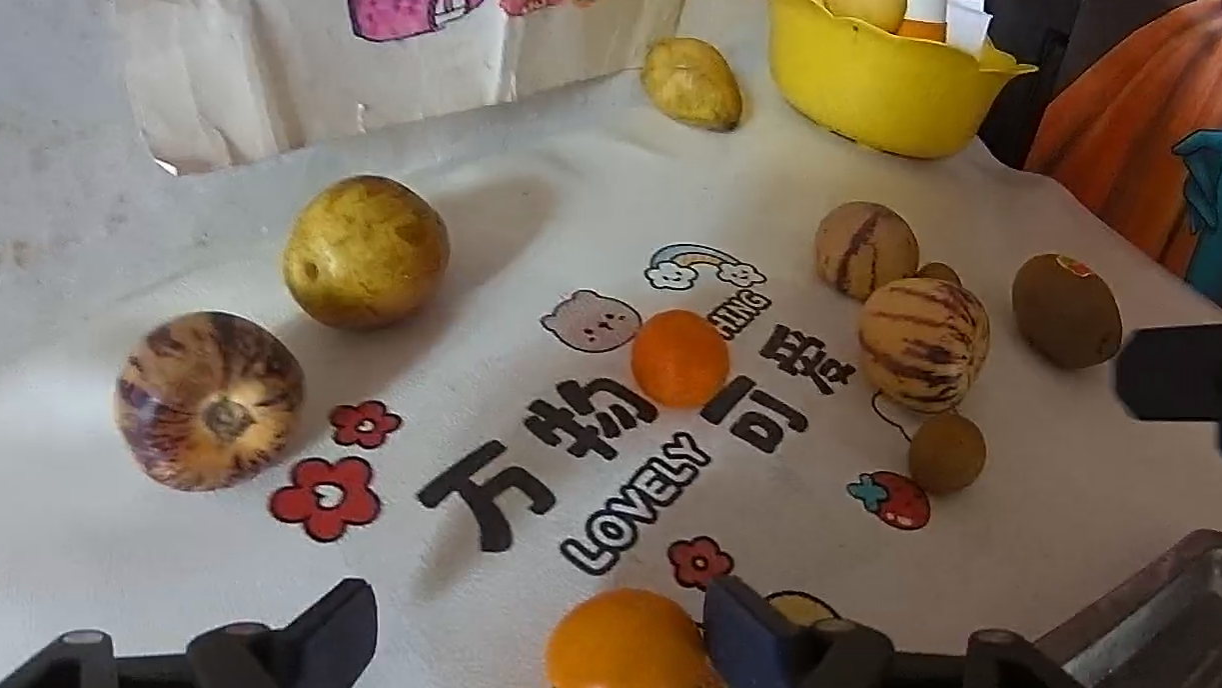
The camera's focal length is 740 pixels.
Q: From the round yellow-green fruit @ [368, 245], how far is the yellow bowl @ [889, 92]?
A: 38.2 centimeters.
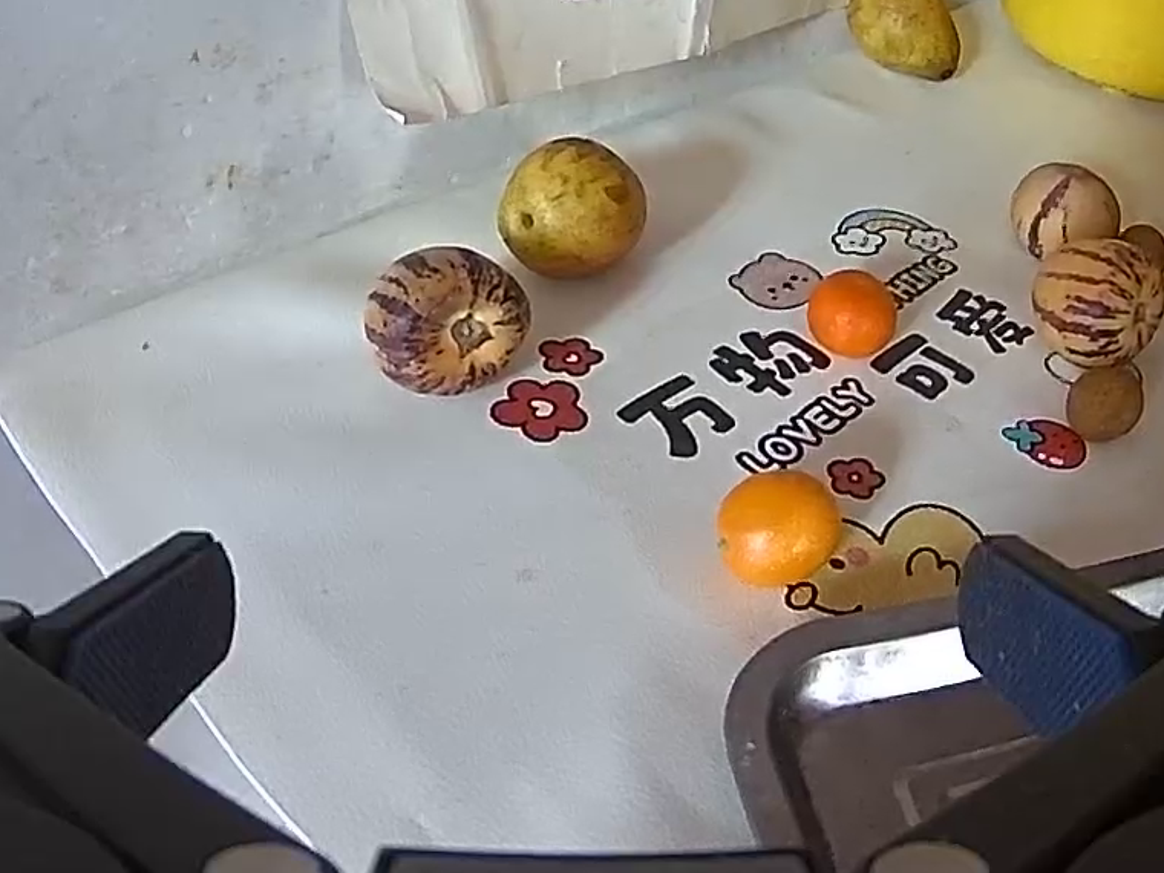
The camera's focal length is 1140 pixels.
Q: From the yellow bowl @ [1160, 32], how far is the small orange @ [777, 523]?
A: 44.6 centimeters.
